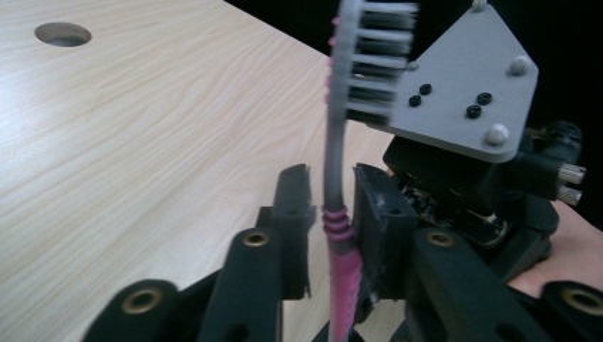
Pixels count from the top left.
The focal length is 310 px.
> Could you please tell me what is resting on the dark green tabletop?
The tabletop is light wood, not dark green.
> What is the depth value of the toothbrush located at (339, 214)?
8.9 cm
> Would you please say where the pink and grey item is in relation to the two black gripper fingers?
The pink and grey item is between the two black gripper fingers.
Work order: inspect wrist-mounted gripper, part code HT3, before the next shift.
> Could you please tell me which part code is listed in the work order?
Part code HT3.
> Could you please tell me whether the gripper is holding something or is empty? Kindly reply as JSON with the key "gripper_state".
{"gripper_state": "holding something"}
